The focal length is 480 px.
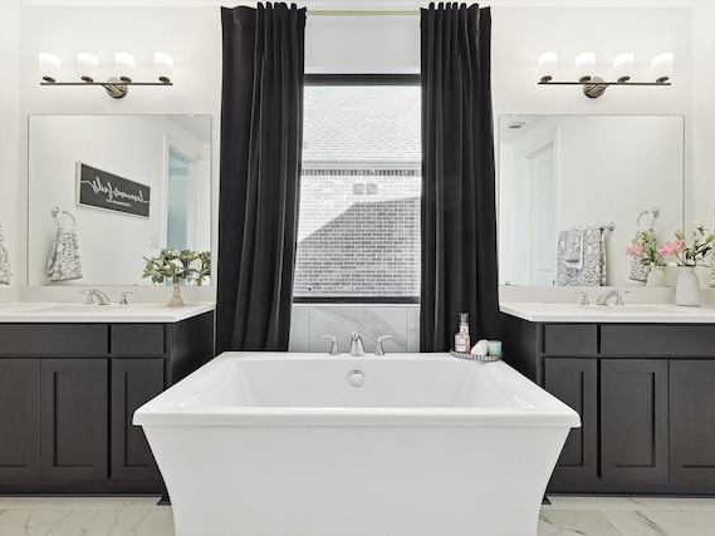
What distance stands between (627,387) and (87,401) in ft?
8.04

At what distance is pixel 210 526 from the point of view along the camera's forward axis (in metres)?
1.64

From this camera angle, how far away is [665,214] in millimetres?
2803

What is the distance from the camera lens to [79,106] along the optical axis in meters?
2.80

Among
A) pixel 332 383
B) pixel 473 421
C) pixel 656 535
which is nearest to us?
pixel 473 421

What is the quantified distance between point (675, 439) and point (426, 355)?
3.85ft

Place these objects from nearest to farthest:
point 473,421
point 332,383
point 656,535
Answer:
point 473,421 < point 656,535 < point 332,383

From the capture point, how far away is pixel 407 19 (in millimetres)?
2766

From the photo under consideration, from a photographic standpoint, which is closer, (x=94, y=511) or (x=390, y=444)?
(x=390, y=444)

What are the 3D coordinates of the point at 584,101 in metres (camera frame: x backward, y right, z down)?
(-2.81, 1.34, -0.98)

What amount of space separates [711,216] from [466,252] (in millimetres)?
1382

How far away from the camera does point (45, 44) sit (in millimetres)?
2797

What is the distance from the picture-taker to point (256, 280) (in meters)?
2.59

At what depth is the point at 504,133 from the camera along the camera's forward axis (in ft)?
9.13

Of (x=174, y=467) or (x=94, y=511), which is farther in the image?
(x=94, y=511)

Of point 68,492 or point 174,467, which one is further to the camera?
point 68,492

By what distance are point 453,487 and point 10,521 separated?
1.87 meters

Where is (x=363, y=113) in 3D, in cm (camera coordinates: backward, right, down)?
(-288, 4, -93)

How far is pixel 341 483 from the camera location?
1.61 m

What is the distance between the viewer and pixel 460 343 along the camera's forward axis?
8.21 feet

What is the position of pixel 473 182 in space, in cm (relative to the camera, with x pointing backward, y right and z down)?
(-262, 63, -47)

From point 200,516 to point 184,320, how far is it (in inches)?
37.8

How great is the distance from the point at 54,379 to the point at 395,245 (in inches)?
73.4
